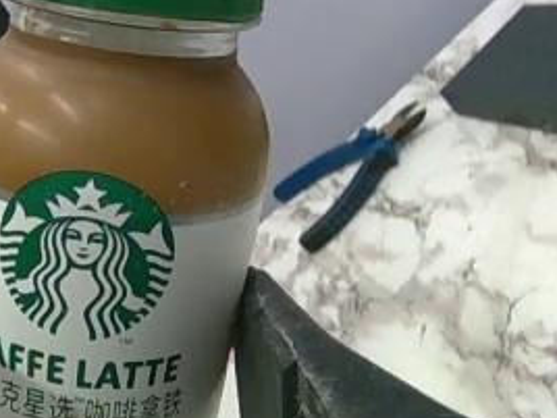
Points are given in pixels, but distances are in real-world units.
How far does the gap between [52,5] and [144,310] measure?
4.3cm

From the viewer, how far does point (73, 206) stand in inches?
4.14

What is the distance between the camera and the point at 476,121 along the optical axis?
2.124 feet

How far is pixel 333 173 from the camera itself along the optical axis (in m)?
0.733

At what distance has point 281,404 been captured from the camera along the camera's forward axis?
89mm

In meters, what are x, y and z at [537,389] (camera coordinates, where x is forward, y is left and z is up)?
(0.440, -0.128, -0.091)

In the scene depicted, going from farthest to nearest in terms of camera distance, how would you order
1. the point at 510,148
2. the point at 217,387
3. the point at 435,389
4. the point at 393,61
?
the point at 393,61
the point at 510,148
the point at 435,389
the point at 217,387

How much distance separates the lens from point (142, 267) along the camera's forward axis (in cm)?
11.0

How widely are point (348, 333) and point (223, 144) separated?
18.28 inches

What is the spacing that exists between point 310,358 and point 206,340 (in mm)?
16

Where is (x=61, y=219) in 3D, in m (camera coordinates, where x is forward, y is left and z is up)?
(0.106, 0.029, -0.001)

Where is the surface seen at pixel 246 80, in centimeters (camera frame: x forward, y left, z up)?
(12.2, 0.5, 1.9)

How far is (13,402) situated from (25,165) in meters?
0.036

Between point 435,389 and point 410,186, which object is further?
point 410,186

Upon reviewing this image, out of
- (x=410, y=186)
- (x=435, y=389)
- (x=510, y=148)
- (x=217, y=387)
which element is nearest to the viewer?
(x=217, y=387)

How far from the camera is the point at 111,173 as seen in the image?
4.12 inches

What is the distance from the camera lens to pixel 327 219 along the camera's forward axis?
65.7cm

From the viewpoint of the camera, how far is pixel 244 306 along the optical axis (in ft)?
0.426

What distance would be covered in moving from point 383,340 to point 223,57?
441 mm

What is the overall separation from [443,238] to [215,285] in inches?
18.45

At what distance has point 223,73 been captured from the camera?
115 millimetres

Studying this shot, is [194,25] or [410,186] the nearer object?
[194,25]

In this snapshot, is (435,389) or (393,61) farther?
(393,61)
